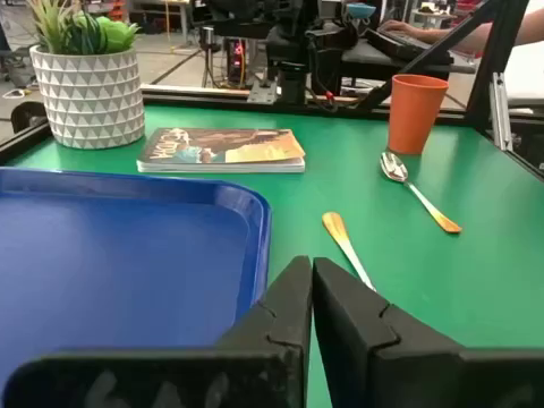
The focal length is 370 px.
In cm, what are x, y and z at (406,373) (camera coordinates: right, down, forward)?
(1.8, 2.2, 4.8)

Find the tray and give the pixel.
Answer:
(84, 261)

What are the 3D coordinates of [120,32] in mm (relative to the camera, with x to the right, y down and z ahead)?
(-242, -275, 591)

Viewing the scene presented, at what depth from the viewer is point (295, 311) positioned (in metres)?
0.071

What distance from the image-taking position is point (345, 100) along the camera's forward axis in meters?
0.868

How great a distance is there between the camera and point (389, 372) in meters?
0.053

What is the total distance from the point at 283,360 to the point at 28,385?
0.025 m

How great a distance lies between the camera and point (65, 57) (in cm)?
55.1

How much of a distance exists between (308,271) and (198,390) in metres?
0.060

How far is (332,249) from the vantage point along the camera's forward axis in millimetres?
411

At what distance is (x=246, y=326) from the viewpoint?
0.064 meters

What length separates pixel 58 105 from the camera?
594 mm

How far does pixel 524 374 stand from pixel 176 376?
0.034 meters

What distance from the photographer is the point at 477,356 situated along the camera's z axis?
34 mm
